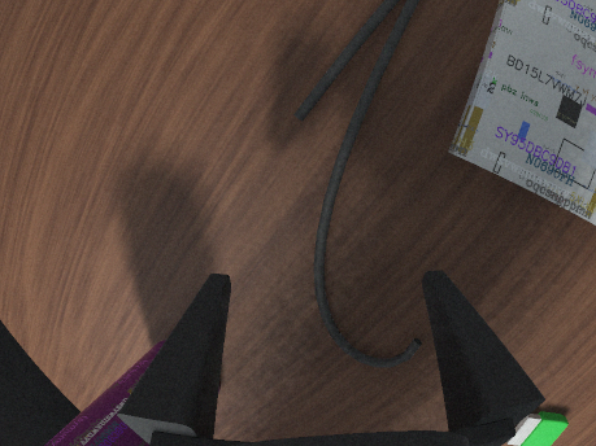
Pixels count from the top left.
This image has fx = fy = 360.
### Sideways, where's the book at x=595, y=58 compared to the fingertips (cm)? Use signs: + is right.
+12.0

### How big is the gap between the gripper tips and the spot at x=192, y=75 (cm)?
12.4

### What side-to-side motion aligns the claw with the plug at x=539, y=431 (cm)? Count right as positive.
+14.3

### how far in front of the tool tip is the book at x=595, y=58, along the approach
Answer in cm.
4.1

